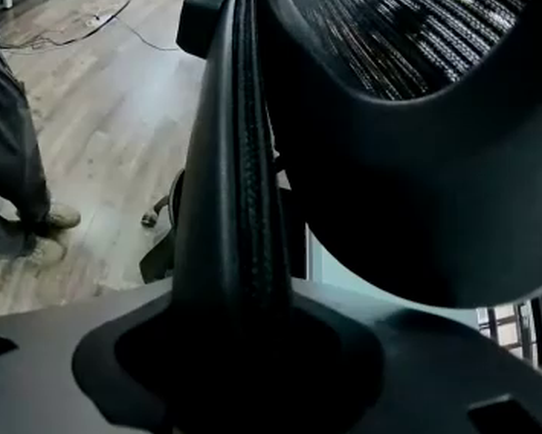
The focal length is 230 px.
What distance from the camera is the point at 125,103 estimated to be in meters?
1.170

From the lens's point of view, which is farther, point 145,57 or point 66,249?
point 145,57

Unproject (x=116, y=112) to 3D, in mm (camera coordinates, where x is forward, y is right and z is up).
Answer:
(1120, -950, 613)

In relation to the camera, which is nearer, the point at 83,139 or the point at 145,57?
the point at 83,139

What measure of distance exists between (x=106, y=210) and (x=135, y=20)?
192.0cm

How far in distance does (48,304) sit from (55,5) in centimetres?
256.0

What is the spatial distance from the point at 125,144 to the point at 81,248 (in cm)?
62.3

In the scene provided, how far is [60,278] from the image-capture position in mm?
776

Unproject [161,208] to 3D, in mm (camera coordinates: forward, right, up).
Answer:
(1105, -558, 26)

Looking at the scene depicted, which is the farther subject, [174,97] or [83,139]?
[174,97]

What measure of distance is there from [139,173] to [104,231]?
1.193 ft

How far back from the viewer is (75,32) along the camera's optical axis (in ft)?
3.462

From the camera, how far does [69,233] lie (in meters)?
0.841

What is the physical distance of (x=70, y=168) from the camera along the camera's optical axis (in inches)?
35.61

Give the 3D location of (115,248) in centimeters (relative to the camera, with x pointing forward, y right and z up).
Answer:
(94.6, -71.0, -17.8)

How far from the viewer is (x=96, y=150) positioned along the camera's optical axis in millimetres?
1004

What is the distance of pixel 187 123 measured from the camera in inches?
53.51

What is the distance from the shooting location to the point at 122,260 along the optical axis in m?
0.952

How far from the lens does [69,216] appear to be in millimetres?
853

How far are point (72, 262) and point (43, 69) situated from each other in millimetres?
1345

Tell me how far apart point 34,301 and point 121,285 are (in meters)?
0.398
